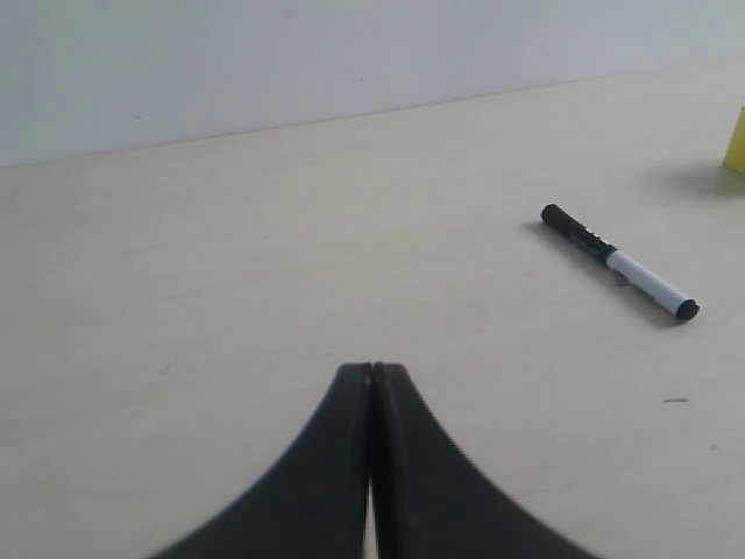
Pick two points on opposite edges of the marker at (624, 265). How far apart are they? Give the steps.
True span ~ 14.1 cm
Endpoints: (544, 208), (694, 315)
Apparent span = sqrt((694 - 544)**2 + (315 - 208)**2) = 184 px
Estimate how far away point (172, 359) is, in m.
0.37
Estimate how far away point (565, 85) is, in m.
0.74
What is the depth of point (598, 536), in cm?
26.6
